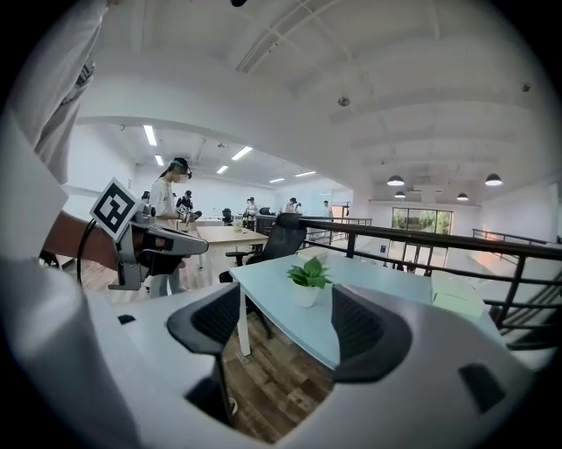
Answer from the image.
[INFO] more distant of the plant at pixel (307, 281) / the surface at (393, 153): The surface at (393, 153)
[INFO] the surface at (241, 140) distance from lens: 1.81 m
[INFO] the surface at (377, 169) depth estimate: 5.01 m
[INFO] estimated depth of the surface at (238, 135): 1.71 m
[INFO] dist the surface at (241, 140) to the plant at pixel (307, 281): 2.17 m
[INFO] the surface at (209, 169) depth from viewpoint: 5.75 m
